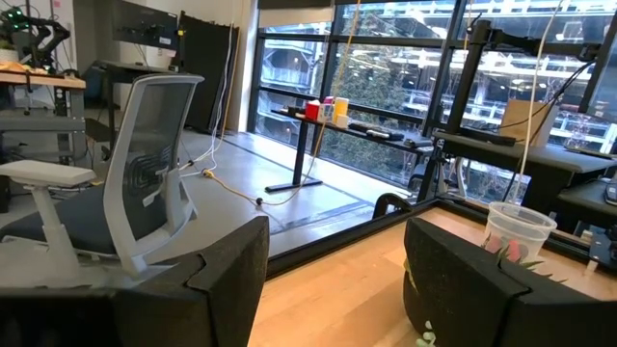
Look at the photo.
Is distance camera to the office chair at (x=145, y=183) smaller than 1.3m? Yes
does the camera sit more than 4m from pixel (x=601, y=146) No
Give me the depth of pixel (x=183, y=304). 0.05m
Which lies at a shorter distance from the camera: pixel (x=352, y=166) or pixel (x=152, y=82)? Pixel (x=152, y=82)
